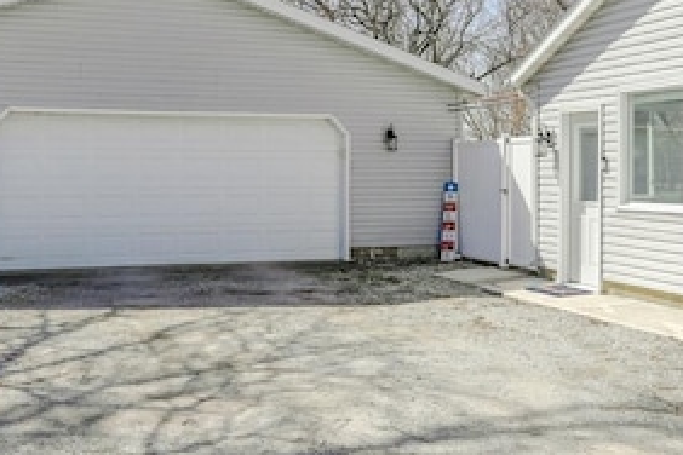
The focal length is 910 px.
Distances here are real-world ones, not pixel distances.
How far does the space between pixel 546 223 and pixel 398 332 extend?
12.7ft

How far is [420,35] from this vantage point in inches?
901

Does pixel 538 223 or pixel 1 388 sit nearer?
pixel 1 388

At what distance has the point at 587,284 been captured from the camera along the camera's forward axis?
10.2 meters

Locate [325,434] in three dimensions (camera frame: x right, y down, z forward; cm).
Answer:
(-7, 108, 489)

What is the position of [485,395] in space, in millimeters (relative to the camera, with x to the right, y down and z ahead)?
(900, 1034, 5635)

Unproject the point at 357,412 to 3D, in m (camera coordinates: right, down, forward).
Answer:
(0.10, 1.06, 5.32)

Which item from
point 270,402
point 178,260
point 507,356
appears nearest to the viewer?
point 270,402

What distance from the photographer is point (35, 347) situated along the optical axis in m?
7.45

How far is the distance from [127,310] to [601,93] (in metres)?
5.42

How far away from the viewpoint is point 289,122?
1309 centimetres

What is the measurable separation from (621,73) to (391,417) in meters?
5.56

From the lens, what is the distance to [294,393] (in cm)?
580

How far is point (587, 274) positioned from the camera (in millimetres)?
10225

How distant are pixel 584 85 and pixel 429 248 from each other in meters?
4.40

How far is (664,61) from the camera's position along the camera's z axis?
28.2 feet

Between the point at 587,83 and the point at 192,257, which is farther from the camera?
the point at 192,257

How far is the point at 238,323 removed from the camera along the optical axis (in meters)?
8.43

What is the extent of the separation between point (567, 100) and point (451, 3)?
43.5 feet

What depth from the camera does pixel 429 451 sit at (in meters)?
4.55

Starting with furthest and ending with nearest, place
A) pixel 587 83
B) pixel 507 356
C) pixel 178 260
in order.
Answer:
pixel 178 260 > pixel 587 83 > pixel 507 356

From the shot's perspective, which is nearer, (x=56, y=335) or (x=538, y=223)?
(x=56, y=335)

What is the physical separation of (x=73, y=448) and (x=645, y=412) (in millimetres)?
3099
